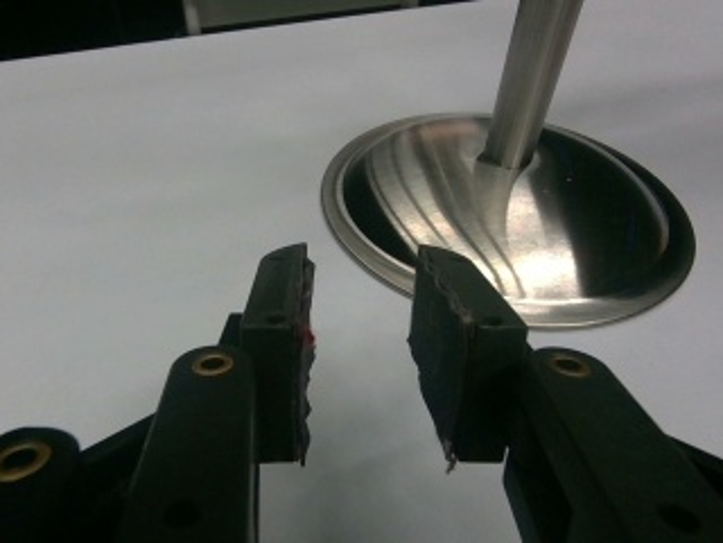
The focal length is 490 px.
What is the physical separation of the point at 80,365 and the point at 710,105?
337 mm

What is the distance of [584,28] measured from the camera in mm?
381

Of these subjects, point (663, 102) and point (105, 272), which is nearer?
point (105, 272)

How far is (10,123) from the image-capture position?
9.92 inches

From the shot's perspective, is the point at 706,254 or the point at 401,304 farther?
the point at 706,254

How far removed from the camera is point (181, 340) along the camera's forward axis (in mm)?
154

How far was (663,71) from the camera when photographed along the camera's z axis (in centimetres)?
32.3

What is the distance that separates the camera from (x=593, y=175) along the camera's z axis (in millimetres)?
218

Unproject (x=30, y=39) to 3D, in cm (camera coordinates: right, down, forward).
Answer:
(-113.4, -79.6, 157.4)

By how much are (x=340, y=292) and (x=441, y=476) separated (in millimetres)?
69

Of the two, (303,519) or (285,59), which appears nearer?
(303,519)

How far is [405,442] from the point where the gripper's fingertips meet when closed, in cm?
5.0

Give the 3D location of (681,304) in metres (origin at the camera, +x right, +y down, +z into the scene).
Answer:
(0.107, 0.011, 0.175)

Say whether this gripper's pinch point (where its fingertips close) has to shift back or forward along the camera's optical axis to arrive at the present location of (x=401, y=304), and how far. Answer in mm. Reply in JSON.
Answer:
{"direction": "forward", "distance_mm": 57}

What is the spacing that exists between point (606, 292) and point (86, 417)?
0.169 m

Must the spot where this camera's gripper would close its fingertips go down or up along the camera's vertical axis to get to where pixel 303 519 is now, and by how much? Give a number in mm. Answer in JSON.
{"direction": "down", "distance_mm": 58}

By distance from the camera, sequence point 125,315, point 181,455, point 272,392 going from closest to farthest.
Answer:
point 181,455 → point 272,392 → point 125,315

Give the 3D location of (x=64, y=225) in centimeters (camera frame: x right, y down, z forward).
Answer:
(-12.3, -1.9, 19.3)

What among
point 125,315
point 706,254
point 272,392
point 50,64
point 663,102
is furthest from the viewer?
point 50,64

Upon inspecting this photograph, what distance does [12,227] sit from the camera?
0.189 meters

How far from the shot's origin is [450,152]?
0.234m

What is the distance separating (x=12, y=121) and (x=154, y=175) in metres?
0.110

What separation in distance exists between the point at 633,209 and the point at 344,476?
0.517ft

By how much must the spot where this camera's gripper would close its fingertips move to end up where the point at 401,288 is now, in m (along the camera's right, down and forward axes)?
(0.014, 0.004, 0.060)

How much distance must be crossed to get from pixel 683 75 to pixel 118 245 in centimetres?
33.9

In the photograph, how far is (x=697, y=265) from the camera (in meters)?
0.190

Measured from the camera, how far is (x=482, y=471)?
5.06 inches
